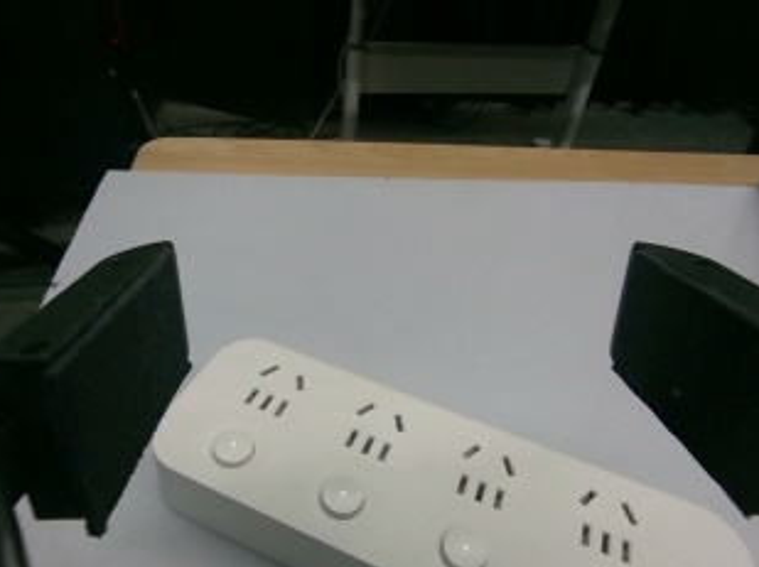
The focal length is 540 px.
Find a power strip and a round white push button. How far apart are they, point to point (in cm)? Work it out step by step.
Power strip: pixel (379, 492), depth ≈ 18.5 cm
Round white push button: pixel (463, 546), depth ≈ 17.1 cm
Gap in the image plane ≈ 2.9 cm
Depth gap = 18.5 − 17.1 = 1.4 cm
Distance = √(gap in the image plane² + depth gap²) = √(2.9² + 1.4²) = 3.2 cm
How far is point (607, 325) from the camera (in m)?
0.303
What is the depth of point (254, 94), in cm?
179.2
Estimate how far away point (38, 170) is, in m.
1.247
